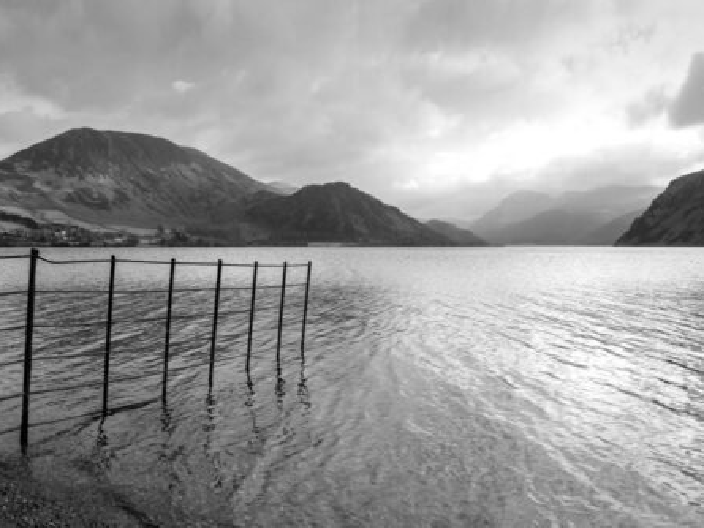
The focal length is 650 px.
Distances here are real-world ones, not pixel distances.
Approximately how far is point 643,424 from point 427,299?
46.7m

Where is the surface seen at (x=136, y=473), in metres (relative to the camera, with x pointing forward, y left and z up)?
(17.55, 5.49, -5.46)

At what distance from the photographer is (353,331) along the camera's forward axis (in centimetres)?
4344

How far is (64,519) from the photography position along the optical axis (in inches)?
567

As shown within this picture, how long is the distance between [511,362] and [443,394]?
7.46 m

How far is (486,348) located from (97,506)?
2507cm

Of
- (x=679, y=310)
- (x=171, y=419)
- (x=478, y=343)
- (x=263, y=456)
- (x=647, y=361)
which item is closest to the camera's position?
(x=263, y=456)

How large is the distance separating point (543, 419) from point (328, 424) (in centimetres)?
735

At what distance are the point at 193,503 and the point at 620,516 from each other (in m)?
9.80

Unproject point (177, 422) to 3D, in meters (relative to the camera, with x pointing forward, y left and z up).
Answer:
(22.06, 5.60, -5.24)

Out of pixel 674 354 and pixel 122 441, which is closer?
pixel 122 441

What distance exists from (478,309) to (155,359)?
32.8 meters

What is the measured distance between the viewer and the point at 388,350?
36.0 metres

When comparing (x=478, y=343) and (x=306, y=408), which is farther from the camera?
(x=478, y=343)

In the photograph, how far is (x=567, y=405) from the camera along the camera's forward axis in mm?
23545

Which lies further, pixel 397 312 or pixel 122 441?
pixel 397 312

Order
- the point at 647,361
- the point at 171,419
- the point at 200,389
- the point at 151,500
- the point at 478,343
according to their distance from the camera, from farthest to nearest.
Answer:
the point at 478,343 → the point at 647,361 → the point at 200,389 → the point at 171,419 → the point at 151,500

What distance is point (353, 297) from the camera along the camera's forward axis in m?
67.6

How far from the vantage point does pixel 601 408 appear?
75.1ft

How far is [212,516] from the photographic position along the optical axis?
48.5 ft

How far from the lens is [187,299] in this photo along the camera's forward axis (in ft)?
208

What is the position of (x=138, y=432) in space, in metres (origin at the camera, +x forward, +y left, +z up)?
(21.02, 6.53, -5.26)

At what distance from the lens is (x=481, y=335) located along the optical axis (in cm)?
4144
